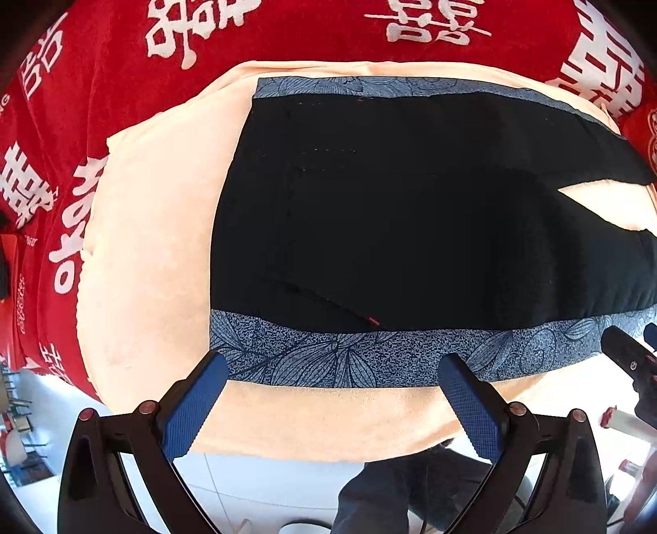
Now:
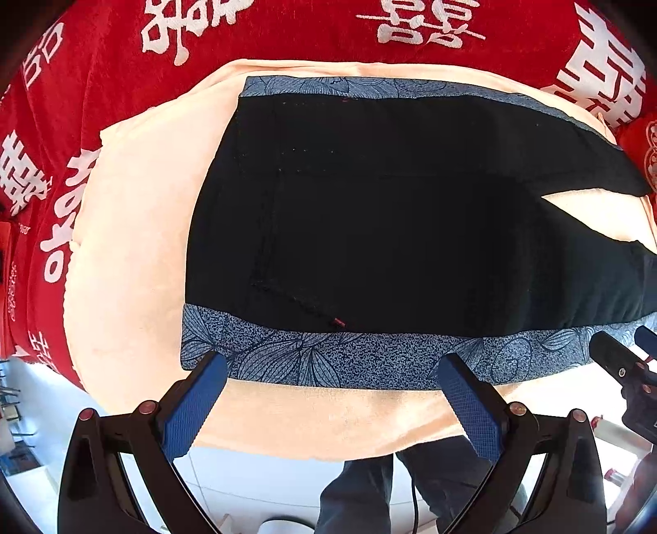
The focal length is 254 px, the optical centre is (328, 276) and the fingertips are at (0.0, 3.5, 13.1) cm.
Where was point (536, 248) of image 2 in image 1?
[553, 240]
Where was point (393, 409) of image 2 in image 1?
[426, 405]
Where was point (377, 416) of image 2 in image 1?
[410, 413]
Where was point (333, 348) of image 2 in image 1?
[369, 348]
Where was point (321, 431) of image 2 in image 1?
[350, 433]
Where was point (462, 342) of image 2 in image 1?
[493, 335]
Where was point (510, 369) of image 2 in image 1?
[536, 360]
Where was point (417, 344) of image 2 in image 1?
[450, 339]
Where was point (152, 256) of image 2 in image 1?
[169, 260]
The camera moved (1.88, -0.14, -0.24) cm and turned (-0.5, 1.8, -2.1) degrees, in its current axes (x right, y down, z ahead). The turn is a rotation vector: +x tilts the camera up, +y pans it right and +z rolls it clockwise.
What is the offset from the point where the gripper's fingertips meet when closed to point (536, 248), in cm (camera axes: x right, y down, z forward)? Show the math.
Match in image 1: (553, 240)
Lens distortion: too large to triangulate
Depth by eye ≈ 17.5 cm
Right of the camera ≈ 19.3 cm
Down from the camera ≈ -2.6 cm
From the fingertips = (right, down, depth) − fingertips = (19.3, -2.6, 17.5) − (0.0, 3.5, 13.1) = (19.3, -6.1, 4.4) cm
Is that point where the fingertips would close? no
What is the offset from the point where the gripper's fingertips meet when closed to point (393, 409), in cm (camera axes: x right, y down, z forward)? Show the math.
Match in image 1: (426, 405)
Lens distortion: too large to triangulate
Depth by eye ≈ 19.6 cm
Right of the camera ≈ 5.8 cm
Down from the camera ≈ 11.7 cm
From the fingertips = (right, down, depth) − fingertips = (5.8, 11.7, 19.6) − (0.0, 3.5, 13.1) = (5.8, 8.2, 6.5) cm
Is that point where the fingertips would close? no
